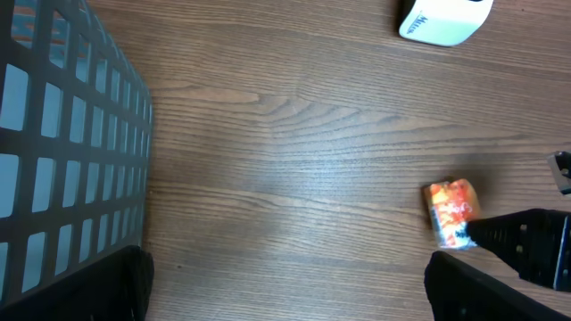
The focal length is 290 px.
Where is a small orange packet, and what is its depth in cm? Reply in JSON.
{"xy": [451, 197], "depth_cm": 34.9}
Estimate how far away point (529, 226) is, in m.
0.267
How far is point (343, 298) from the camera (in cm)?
35.8
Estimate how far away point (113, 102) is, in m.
0.214
